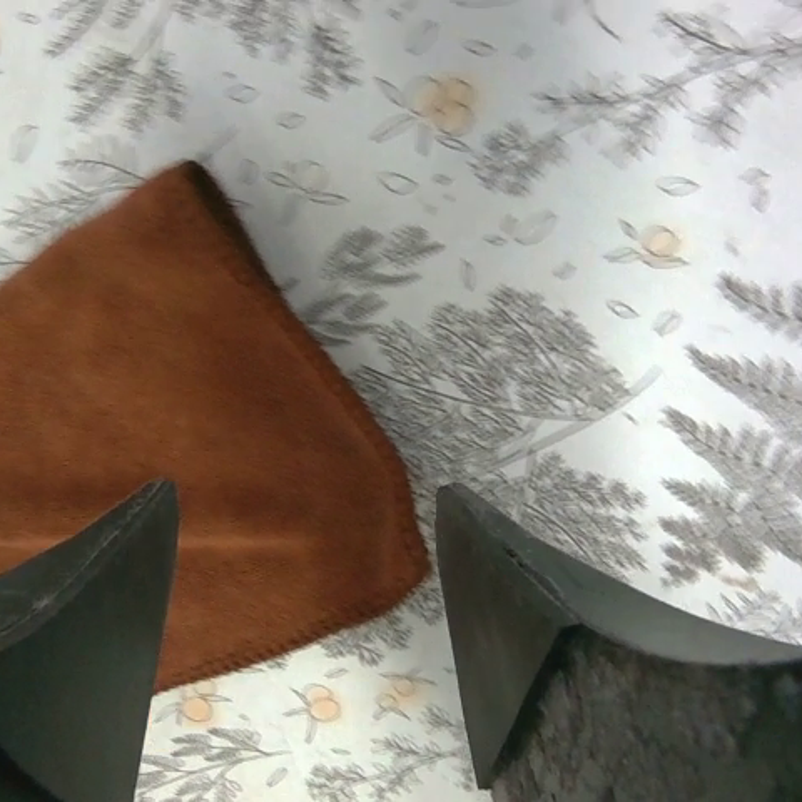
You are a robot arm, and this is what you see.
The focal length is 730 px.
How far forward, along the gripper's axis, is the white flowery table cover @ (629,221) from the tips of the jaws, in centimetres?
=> About 7.6 cm
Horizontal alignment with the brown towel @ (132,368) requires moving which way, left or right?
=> Left
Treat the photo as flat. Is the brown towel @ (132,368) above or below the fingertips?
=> Above
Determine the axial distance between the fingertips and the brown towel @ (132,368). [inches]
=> About 2.7 in
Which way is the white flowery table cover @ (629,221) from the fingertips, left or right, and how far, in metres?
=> Right 0.084 m
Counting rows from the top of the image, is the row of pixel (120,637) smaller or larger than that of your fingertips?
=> Larger
